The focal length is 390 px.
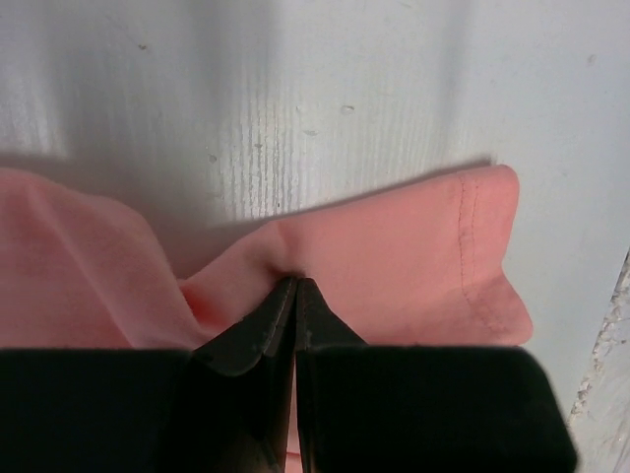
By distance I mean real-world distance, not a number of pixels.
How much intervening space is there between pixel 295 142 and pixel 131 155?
0.168 feet

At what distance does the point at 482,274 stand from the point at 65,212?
0.17 meters

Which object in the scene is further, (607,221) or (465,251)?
(607,221)

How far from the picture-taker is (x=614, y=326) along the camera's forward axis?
0.28 metres

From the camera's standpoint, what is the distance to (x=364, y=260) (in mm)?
155

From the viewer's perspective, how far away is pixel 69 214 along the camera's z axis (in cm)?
10.2

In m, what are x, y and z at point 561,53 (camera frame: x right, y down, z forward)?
(0.111, -0.083, 0.168)

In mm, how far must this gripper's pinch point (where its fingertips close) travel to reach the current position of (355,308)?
29

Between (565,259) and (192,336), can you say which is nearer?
(192,336)

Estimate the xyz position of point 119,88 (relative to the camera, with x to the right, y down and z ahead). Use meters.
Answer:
(-0.052, -0.042, 0.103)

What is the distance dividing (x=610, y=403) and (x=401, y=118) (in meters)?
0.34

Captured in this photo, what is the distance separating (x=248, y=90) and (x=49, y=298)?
0.09 metres

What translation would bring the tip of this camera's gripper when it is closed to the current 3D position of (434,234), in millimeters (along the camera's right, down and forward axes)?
(59, -21, 16)

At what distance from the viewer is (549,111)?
0.18m

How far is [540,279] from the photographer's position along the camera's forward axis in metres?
0.22

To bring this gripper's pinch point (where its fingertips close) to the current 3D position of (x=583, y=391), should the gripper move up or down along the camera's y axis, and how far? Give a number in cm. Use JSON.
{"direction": "down", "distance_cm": 9.7}

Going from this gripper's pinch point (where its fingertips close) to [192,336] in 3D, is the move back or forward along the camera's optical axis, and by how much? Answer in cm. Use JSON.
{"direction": "back", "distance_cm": 2.1}

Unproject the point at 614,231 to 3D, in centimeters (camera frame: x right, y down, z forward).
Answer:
(18.9, -0.7, 23.6)

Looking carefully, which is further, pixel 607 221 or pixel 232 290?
pixel 607 221

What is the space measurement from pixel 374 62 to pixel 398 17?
1.7 cm

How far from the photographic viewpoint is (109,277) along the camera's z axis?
0.11m

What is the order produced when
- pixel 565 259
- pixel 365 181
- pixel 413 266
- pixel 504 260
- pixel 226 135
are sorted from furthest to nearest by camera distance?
pixel 565 259 → pixel 504 260 → pixel 413 266 → pixel 365 181 → pixel 226 135

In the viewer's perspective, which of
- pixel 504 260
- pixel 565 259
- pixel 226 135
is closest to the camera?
pixel 226 135

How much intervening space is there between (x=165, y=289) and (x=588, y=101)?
0.21m

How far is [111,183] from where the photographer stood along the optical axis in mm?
110

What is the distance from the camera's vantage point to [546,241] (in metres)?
0.21

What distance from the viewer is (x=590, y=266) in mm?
238
